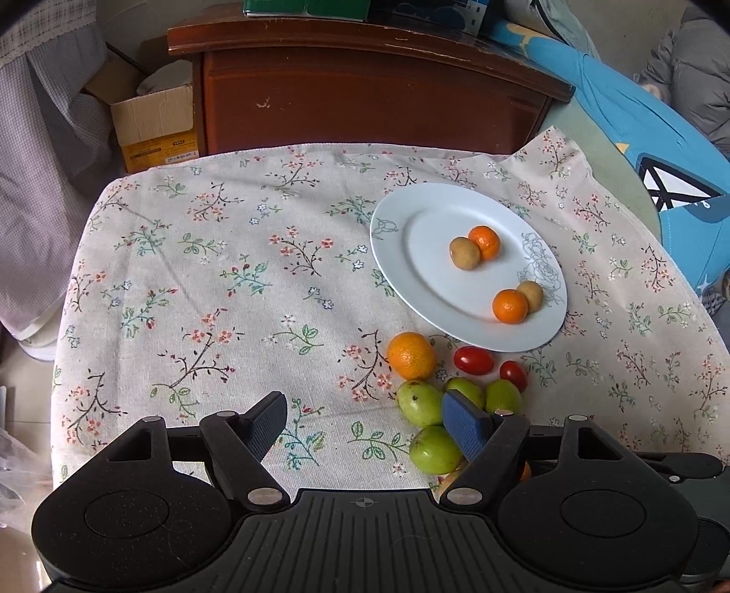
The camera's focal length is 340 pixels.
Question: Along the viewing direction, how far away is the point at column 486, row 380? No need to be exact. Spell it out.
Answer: two hundred thirty-nine millimetres

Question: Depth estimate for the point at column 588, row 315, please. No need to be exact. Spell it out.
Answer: three hundred two millimetres

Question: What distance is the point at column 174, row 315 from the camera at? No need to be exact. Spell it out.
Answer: two hundred twenty-two millimetres

